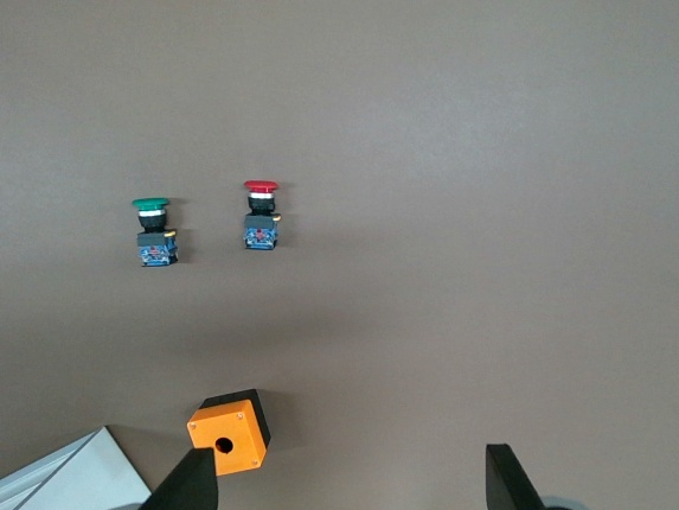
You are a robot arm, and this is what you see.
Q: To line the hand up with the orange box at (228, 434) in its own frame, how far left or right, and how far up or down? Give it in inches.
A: Move 6.7 in to the left and 6.4 in down.
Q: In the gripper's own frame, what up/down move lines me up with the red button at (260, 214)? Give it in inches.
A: Move the gripper 4.0 in up.
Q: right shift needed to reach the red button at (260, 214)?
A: No.
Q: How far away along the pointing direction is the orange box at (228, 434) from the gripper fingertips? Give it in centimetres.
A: 37.2 cm more.
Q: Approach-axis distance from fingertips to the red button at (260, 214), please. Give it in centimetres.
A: Still 38.5 cm.
